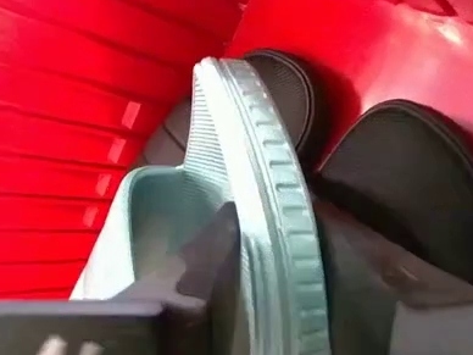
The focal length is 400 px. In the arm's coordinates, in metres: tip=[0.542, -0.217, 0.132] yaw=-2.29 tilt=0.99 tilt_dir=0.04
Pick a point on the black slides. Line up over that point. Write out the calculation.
Black slides: at (417, 198)
Where the gripper would land: (413, 235)
Gap right in the picture ≈ 0.003 m
Gap up in the picture ≈ 0.015 m
Picture right, in the arm's axes = (cos(yaw), sin(yaw)) = (cos(-2.29), sin(-2.29)) = (-0.659, -0.752)
Picture up, in the arm's axes = (-sin(yaw), cos(yaw)) = (0.752, -0.659)
Move = gap right × picture right + gap up × picture up = 0.003 × (-0.659, -0.752) + 0.015 × (0.752, -0.659) = (0.009, -0.012) m
Target = tip + move = (0.542, -0.217) + (0.009, -0.012) = (0.551, -0.229) m
Length of the move = √(0.009² + (-0.012)²) = 0.015 m
Lined up already (within 0.02 m)? 0.015 < 0.02, so yes
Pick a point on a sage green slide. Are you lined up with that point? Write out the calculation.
Sage green slide: at (246, 173)
Where the gripper would land: (413, 235)
Gap right in the picture ≈ 0.004 m
Gap up in the picture ≈ 0.009 m
Picture right, in the arm's axes = (cos(yaw), sin(yaw)) = (cos(-2.29), sin(-2.29)) = (-0.659, -0.752)
Picture up, in the arm's axes = (-sin(yaw), cos(yaw)) = (0.752, -0.659)
Move = gap right × picture right + gap up × picture up = 0.004 × (-0.659, -0.752) + 0.009 × (0.752, -0.659) = (0.004, -0.009) m
Target = tip + move = (0.542, -0.217) + (0.004, -0.009) = (0.546, -0.226) m
Length of the move = √(0.004² + (-0.009)²) = 0.010 m
Lined up (within 0.02 m)? 0.010 < 0.02, so yes
